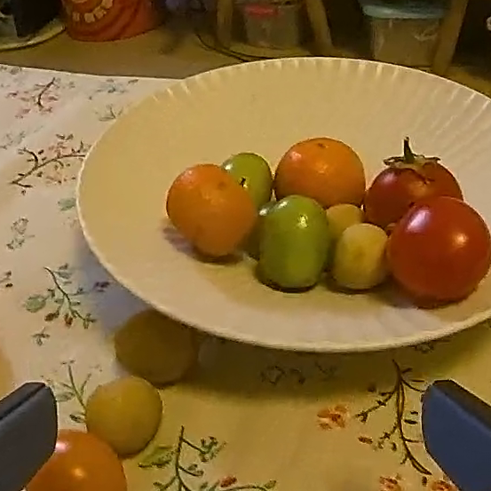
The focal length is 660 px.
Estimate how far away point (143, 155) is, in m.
0.30
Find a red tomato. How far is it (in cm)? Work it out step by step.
Location: (439, 244)
Edge pixels: (403, 288), (478, 213)
Span in the image = sqrt((478 - 403)^2 + (288 - 213)^2) = 106 px
Real span ≈ 3.6 cm
Distance = focal length * real span / span in the image = 660 * 3.6 / 106 = 22.4 cm
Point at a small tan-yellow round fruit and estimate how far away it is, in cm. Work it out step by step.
Location: (122, 412)
Edge pixels: (96, 389), (154, 434)
Span in the image = sqrt((154 - 96)^2 + (434 - 389)^2) = 73 px
Real span ≈ 2.5 cm
Distance = focal length * real span / span in the image = 660 * 2.5 / 73 = 22.6 cm
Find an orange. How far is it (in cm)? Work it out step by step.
Location: (207, 204)
Edge pixels: (178, 176), (243, 242)
Span in the image = sqrt((243 - 178)^2 + (242 - 176)^2) = 93 px
Real span ≈ 3.6 cm
Distance = focal length * real span / span in the image = 660 * 3.6 / 93 = 25.5 cm
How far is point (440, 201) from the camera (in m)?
0.22
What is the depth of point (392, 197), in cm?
24.7
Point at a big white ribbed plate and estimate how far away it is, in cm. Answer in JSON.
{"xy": [261, 107], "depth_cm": 34.3}
